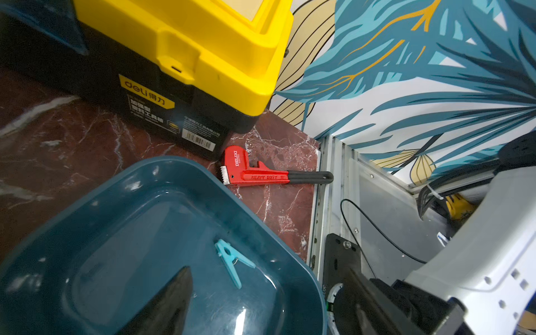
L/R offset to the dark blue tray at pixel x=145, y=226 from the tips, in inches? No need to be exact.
5 inches to the left.
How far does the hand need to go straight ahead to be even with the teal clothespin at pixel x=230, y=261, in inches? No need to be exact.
About 4 inches.
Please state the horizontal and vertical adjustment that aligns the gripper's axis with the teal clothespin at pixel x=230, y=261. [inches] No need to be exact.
2 inches to the left; 4 inches down.
